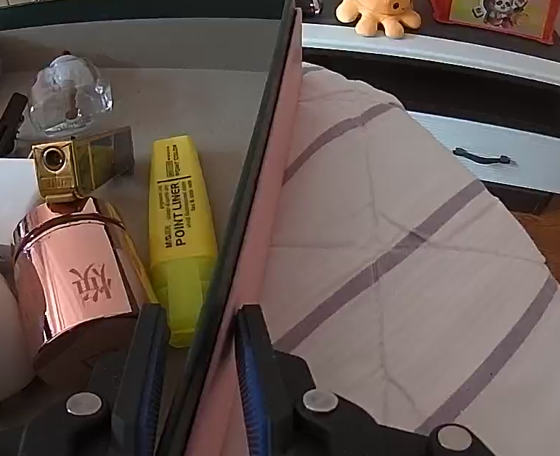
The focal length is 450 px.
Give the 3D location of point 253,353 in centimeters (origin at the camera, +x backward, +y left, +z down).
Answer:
(-9.5, 0.5, 2.7)

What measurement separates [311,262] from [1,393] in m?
0.126

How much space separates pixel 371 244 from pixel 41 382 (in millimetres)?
138

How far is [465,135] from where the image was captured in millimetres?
977

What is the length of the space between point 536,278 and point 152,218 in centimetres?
16.7

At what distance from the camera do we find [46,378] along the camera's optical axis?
12.2 cm

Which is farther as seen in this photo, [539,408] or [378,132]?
[378,132]

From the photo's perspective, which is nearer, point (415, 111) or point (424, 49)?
point (424, 49)

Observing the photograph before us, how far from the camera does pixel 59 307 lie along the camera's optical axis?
0.118m

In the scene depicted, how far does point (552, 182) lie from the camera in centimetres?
103.4

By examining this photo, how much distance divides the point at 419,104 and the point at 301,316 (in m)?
0.899

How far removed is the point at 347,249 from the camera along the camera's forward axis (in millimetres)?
182

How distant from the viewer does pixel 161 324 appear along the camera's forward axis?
10.4 centimetres

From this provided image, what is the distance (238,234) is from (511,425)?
119mm

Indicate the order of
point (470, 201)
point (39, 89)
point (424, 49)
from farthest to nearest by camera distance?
point (424, 49)
point (39, 89)
point (470, 201)

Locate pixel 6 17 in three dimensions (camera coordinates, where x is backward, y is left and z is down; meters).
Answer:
(-0.240, 0.181, -0.145)

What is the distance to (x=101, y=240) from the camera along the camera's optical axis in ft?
0.441

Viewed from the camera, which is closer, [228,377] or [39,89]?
[228,377]

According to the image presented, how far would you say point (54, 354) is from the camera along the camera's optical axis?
117mm

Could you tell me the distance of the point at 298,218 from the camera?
0.192 metres

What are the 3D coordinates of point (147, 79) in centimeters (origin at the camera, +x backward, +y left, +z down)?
(-25.7, 7.9, -9.2)

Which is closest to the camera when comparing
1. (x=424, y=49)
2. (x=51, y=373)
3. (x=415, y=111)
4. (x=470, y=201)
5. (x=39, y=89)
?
(x=51, y=373)

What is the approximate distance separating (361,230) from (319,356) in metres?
0.058
